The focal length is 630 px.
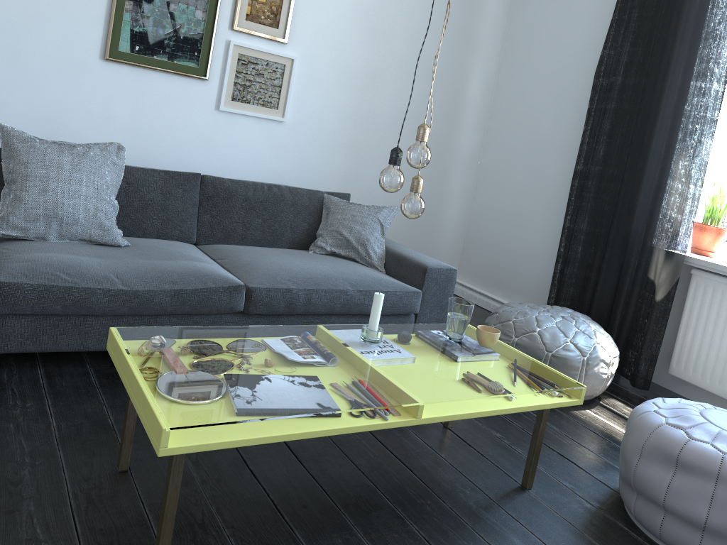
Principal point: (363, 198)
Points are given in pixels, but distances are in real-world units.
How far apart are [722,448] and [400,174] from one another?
1275mm

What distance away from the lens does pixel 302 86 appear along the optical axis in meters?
3.90

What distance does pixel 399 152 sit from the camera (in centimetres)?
180

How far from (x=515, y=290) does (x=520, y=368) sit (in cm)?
655

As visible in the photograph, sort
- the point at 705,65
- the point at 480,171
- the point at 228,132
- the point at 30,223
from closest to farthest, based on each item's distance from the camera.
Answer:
the point at 30,223, the point at 705,65, the point at 228,132, the point at 480,171

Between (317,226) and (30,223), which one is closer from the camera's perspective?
(30,223)

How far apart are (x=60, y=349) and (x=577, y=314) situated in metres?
2.42

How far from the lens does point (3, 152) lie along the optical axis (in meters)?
2.67

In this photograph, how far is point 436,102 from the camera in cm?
447

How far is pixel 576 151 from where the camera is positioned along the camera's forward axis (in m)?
4.05

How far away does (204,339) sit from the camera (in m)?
11.2

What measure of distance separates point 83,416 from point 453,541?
1.24 m

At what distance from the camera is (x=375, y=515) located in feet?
5.99

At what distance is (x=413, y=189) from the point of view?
6.16 ft

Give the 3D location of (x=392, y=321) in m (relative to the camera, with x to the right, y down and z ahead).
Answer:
(0.14, 0.62, 3.13)

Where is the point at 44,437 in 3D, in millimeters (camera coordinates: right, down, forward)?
(-972, 729, 1903)

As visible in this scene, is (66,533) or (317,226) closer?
(66,533)

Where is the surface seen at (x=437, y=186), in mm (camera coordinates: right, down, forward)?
(549, -81, 4623)

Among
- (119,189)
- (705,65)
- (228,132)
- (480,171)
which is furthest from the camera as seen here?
(480,171)

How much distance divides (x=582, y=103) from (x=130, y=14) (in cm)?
278

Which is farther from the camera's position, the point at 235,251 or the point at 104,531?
the point at 235,251

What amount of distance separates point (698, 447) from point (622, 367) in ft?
5.52

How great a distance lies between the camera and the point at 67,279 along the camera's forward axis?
7.56 feet
